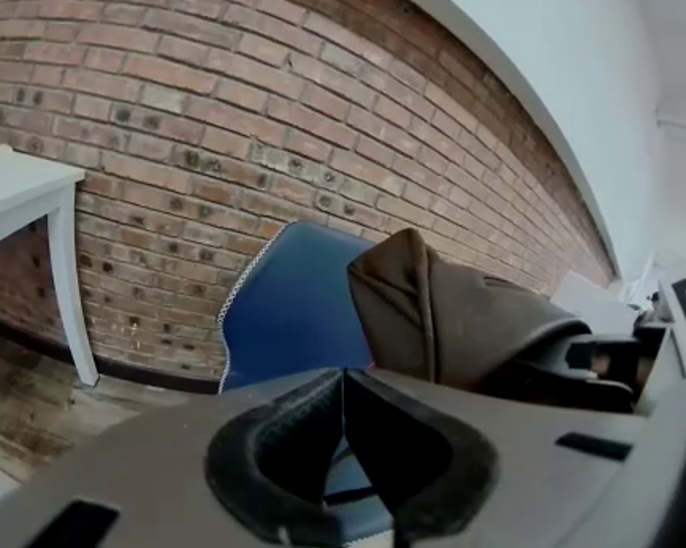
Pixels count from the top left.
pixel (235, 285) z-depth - 40.8 cm
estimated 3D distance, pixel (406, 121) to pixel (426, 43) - 24.0 cm
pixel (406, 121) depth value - 56.5 cm
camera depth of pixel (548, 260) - 118.1 cm
